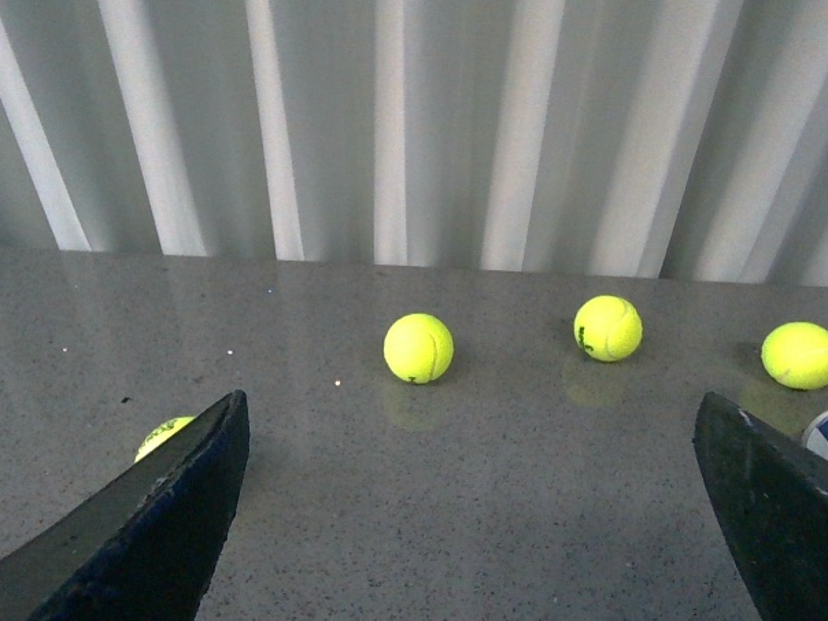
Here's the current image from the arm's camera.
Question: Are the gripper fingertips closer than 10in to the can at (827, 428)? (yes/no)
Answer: No

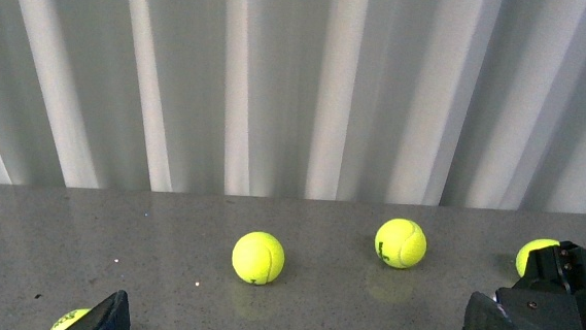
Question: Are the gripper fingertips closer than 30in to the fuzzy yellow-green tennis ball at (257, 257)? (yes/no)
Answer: Yes

